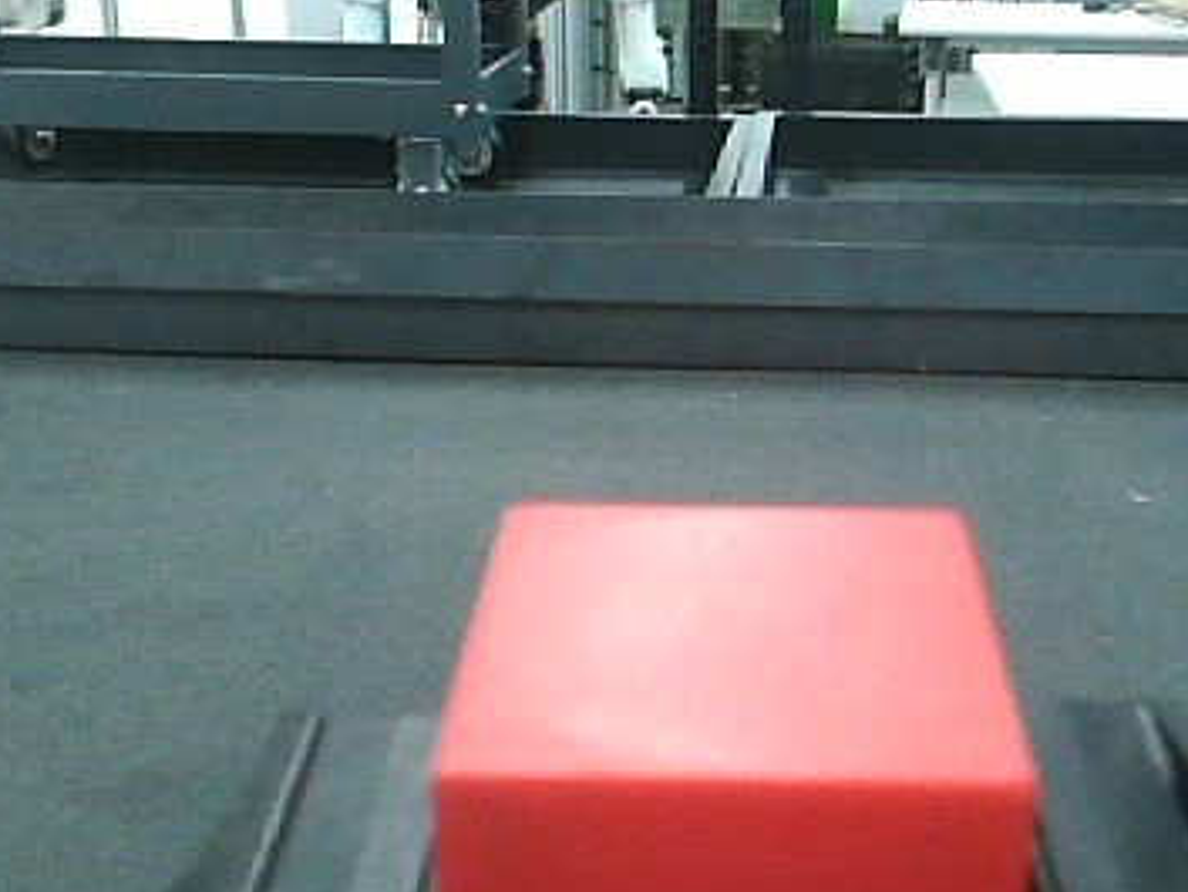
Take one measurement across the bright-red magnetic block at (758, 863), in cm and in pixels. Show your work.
True size ≈ 3.1 cm
Edges: (434, 859), (1026, 868)
Size in pixels = √((1026 − 434)² + (868 − 859)²) = 592 px
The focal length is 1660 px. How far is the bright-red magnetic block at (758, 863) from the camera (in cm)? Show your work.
Depth = focal length × true size ÷ size in pixels = 1660 × 3.1 ÷ 592 = 8.7 cm
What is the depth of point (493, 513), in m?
0.777
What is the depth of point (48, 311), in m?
0.987
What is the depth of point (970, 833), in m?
0.087
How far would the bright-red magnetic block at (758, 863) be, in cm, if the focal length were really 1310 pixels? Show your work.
Depth = focal length × true size ÷ size in pixels = 1310 × 3.1 ÷ 592 = 6.9 cm
